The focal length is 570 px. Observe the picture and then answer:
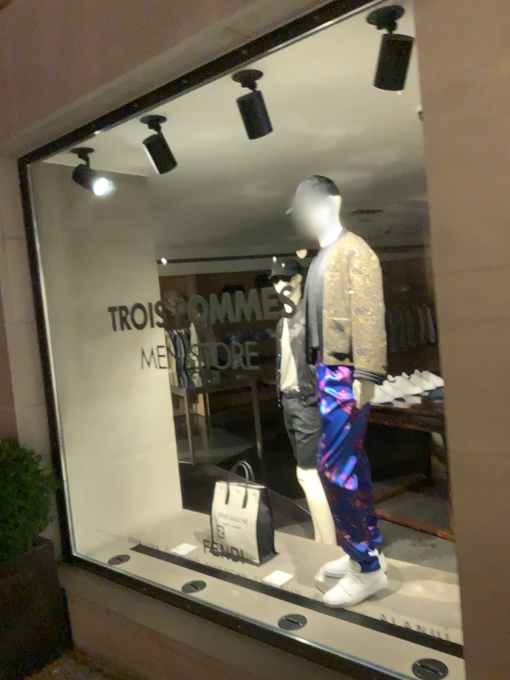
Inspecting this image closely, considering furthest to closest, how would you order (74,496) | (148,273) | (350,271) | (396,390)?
(396,390), (148,273), (74,496), (350,271)

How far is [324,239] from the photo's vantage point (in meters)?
2.56

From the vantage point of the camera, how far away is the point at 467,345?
144 cm

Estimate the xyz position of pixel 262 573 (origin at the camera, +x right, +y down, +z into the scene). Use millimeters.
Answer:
(46, 1212, 2863)

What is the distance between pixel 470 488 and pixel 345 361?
1.10 m

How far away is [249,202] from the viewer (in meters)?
4.88

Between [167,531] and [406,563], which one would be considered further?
[167,531]

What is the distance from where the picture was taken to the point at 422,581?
2.61m

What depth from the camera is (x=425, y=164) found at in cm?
150

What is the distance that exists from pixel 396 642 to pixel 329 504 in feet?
2.03

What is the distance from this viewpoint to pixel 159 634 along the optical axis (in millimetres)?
2434

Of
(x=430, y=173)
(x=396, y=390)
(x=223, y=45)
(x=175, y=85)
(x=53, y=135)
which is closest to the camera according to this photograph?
(x=430, y=173)

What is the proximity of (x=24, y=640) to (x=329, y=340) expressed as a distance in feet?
6.68

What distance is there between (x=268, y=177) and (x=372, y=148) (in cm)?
87

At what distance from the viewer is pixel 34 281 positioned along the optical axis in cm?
311

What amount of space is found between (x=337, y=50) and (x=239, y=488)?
2.21 metres

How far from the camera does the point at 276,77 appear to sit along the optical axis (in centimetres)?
235

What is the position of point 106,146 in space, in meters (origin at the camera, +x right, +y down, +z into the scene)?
(-0.78, -0.98, 2.99)

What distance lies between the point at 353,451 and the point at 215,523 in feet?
3.52

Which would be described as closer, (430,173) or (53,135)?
(430,173)

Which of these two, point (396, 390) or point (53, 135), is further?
point (396, 390)

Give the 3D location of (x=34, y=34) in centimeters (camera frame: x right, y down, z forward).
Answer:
(-100, -136, 259)

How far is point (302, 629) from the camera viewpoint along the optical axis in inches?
90.0
